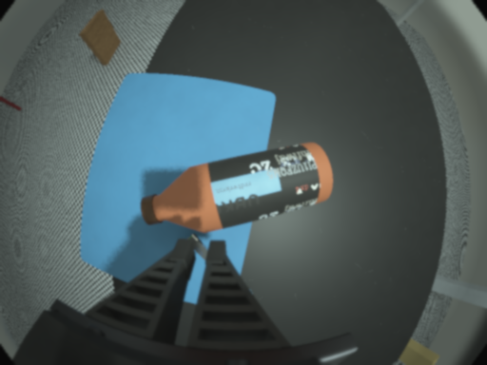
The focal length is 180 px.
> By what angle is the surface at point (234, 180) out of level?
14 deg
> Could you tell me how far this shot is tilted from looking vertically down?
8 deg
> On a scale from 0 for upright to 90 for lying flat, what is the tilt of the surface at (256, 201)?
66 deg
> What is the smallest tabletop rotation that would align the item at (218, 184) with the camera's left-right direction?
13 deg
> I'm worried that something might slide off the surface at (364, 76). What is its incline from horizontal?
0 deg
